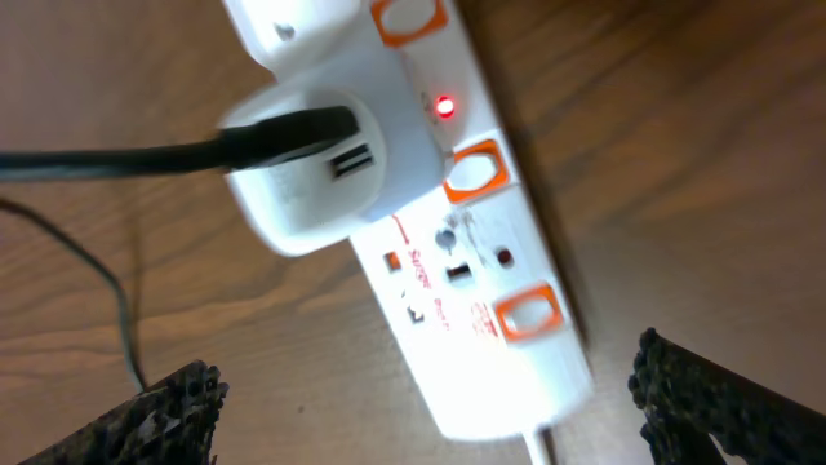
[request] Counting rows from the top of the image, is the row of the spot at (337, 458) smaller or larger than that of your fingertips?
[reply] larger
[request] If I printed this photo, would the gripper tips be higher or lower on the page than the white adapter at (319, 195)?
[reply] lower
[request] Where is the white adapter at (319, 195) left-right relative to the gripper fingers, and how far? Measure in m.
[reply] left 0.026
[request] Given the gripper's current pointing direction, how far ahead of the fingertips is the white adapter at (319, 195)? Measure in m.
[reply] 0.040
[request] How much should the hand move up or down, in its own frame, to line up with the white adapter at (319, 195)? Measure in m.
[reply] up 0.031
